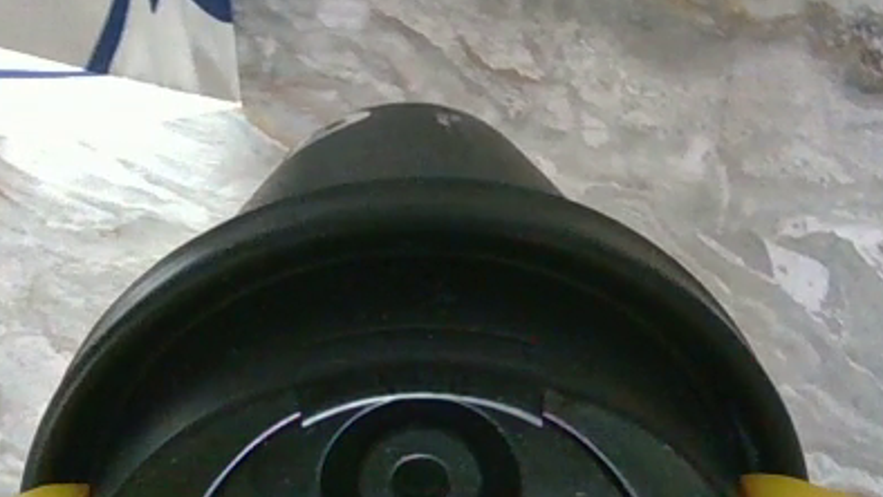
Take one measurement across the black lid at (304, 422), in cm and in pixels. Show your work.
Physical size ≈ 7.6 cm
Edge pixels: (43, 422), (789, 422)
Apparent size = 789 − 43 = 746 px
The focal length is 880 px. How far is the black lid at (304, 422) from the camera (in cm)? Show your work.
Distance from the camera = focal length × physical size / apparent size = 880 × 7.6 / 746 = 9.0 cm
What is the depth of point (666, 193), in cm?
38.9
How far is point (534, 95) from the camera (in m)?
0.393
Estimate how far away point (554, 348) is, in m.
0.077
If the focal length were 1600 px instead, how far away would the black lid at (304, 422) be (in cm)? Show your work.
Distance from the camera = focal length × physical size / apparent size = 1600 × 7.6 / 746 = 16.3 cm
